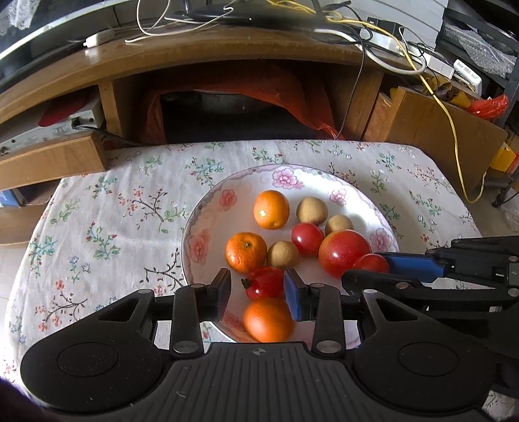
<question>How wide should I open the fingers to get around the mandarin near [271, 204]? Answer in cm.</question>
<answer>3.1</answer>
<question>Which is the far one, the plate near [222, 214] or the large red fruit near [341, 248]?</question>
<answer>plate</answer>
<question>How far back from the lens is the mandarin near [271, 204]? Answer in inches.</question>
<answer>8.1</answer>
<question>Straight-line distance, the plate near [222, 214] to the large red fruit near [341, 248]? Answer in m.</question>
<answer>0.106</answer>
